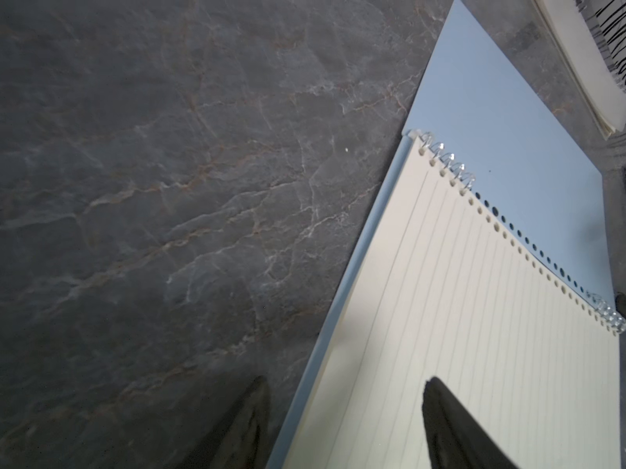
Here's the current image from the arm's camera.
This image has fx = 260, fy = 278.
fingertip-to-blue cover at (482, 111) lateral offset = Right: 0.110 m
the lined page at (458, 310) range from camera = 0.150 m
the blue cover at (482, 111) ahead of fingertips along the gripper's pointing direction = 0.173 m
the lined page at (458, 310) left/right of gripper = Right
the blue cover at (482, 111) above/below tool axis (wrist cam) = Up: 0.077 m
